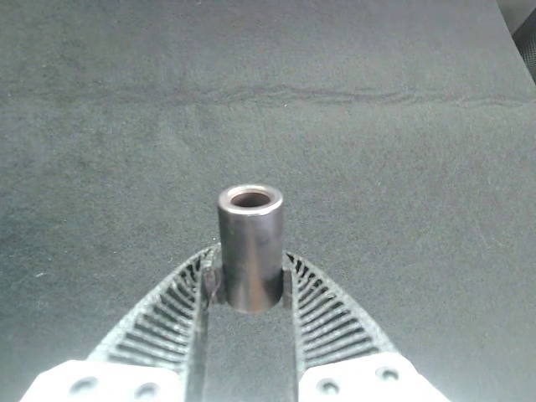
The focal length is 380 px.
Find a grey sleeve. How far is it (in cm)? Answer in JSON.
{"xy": [249, 243], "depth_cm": 11.2}
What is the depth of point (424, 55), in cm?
38.0
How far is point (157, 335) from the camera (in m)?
0.089
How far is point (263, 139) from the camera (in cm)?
27.8
